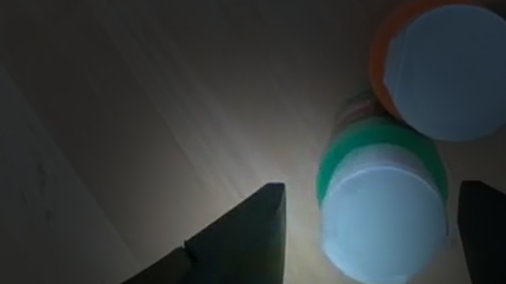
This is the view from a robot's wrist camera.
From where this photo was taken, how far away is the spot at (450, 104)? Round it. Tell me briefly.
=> Roughly 9 centimeters from the viewpoint.
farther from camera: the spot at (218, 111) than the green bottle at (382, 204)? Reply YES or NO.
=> YES
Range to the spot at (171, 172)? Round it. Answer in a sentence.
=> Its depth is about 22 centimeters.
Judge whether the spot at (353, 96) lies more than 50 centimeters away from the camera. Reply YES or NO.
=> NO
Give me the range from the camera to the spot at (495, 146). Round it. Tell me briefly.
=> Approximately 18 centimeters.
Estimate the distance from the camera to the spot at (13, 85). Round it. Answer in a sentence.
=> It's 22 centimeters away.
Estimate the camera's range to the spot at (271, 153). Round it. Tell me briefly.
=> Roughly 21 centimeters from the viewpoint.
